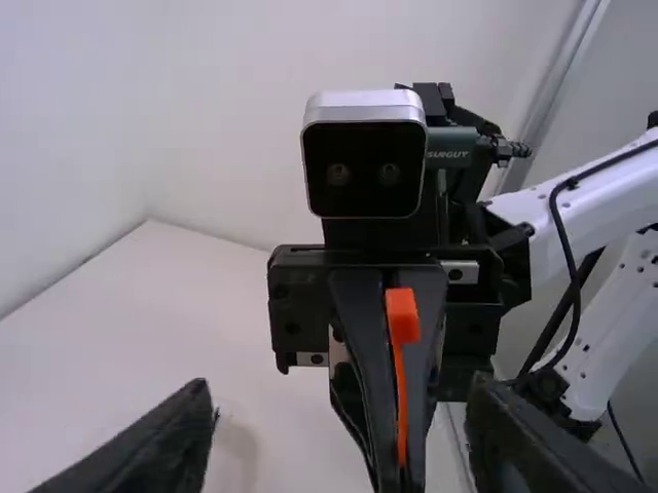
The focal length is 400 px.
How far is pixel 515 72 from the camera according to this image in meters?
0.819

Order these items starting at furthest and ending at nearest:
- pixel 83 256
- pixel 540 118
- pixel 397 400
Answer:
pixel 540 118, pixel 83 256, pixel 397 400

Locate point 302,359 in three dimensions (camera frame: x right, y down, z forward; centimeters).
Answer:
(-1.7, 5.3, 19.2)

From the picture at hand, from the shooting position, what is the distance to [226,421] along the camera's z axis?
0.500 m

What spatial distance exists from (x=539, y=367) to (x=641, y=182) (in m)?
0.231

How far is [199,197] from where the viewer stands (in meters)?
0.945

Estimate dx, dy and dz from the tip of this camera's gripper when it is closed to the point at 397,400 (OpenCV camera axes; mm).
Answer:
(17, 9, 23)

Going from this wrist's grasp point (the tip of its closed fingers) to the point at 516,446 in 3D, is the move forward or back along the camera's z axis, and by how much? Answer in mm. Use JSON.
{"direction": "back", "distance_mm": 26}

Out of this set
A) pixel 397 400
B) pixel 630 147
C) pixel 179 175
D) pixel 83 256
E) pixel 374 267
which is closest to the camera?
pixel 397 400

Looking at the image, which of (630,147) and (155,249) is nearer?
(630,147)

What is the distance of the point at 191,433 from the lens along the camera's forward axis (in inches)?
3.15

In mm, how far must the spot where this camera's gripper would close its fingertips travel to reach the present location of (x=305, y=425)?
488

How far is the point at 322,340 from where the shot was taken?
0.604 ft

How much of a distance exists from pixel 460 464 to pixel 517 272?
0.386 m

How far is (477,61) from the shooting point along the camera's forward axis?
81.3 centimetres

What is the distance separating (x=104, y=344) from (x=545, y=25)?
0.965m

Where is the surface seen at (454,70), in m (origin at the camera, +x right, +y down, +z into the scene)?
(0.241, -0.371, 0.821)

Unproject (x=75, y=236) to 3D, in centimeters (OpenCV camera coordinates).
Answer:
(-46.4, -2.4, 70.3)

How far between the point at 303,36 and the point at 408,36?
8.30 inches

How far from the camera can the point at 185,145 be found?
89.7cm

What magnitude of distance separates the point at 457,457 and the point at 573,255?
38.1 centimetres

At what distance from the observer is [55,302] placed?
0.612 m

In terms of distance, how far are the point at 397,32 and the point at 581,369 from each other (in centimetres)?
69.4

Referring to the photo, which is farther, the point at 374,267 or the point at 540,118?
the point at 540,118

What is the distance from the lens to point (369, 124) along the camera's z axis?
5.18 inches

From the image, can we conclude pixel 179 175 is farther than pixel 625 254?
Yes

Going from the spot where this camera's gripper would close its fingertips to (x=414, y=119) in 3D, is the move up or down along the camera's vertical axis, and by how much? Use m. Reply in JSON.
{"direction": "up", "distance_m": 0.077}
